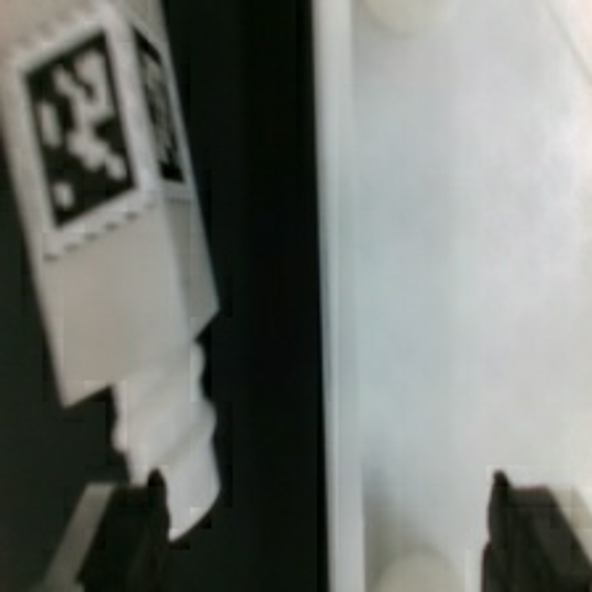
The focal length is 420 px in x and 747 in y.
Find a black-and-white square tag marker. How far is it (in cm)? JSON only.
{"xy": [72, 96], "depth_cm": 9.0}
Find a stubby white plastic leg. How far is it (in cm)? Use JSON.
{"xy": [165, 421], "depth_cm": 10.3}
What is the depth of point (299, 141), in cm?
11.7
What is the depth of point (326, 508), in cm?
12.4
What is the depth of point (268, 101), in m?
0.12
